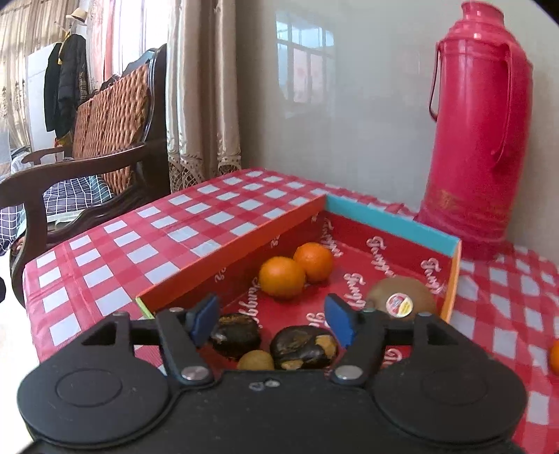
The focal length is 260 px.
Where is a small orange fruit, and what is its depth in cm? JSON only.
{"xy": [315, 259], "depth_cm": 23.4}
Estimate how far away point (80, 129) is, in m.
1.330
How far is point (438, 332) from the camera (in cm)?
7.2
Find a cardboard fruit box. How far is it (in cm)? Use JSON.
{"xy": [373, 244], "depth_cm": 28.1}
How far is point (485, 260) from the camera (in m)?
0.266
